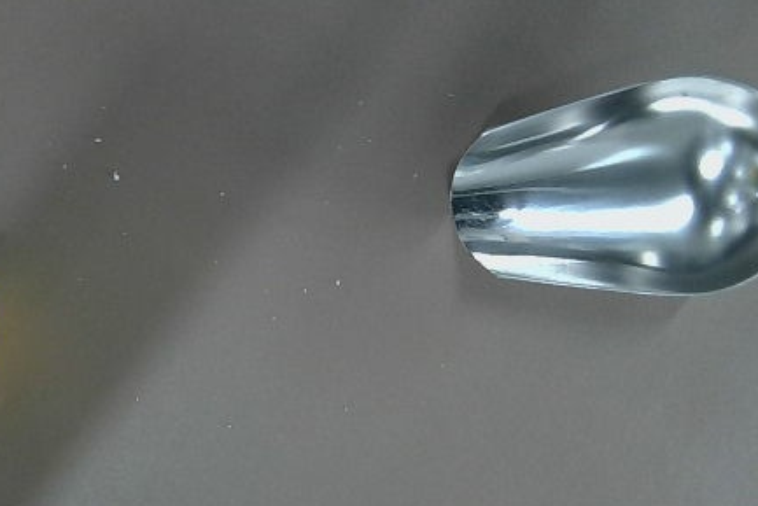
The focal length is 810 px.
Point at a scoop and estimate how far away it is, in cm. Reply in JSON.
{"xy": [659, 188], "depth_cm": 36.9}
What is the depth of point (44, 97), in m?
0.385
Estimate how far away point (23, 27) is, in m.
0.385
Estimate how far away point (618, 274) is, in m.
0.375
